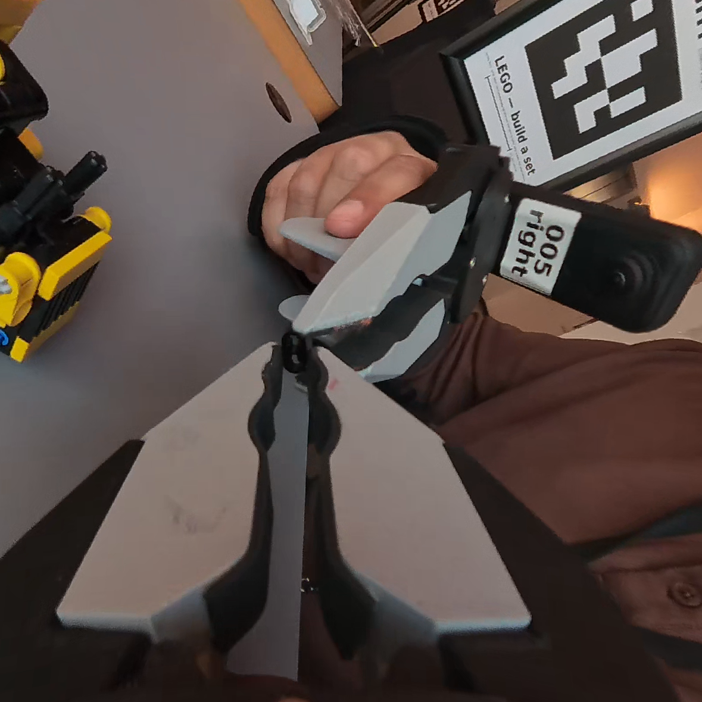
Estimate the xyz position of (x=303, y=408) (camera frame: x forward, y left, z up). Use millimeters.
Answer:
(253, 27, -32)

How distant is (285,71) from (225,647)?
520 millimetres

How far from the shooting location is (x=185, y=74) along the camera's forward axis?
0.294 metres

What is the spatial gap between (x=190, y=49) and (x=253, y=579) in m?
0.344

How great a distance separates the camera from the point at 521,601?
66 mm

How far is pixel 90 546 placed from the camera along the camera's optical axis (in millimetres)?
67

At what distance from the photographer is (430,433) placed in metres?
0.099

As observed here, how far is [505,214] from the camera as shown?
0.819 ft

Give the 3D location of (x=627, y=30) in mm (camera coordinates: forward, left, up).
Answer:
(657, -322, 377)

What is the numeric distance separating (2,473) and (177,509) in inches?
2.63

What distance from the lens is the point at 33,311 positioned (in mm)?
104

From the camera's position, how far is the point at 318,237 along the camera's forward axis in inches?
7.04

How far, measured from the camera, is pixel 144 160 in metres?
0.220

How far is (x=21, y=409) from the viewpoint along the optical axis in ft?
0.390

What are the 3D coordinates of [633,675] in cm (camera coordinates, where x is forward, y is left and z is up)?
(5.9, -3.4, -4.0)
